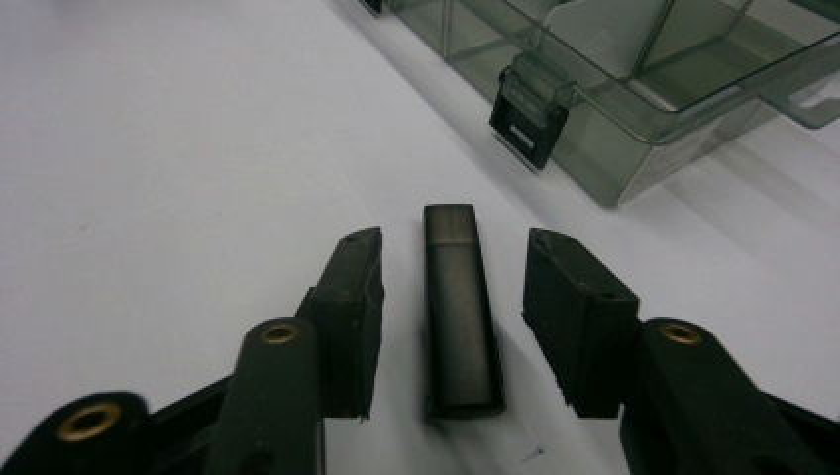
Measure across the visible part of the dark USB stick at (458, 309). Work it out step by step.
Actual size ≈ 1.6 cm
Edges: (427, 311), (489, 309)
Size in the image = √((489 − 427)² + (311 − 309)²) = 62 px
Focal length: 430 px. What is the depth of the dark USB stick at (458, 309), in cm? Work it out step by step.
Depth = focal length × actual size / size in the image = 430 × 1.6 / 62 = 11.1 cm
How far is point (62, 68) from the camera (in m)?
0.179
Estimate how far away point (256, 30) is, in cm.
19.8
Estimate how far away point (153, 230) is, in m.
0.134
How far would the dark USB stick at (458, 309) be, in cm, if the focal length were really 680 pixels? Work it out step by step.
Depth = focal length × actual size / size in the image = 680 × 1.6 / 62 = 17.5 cm
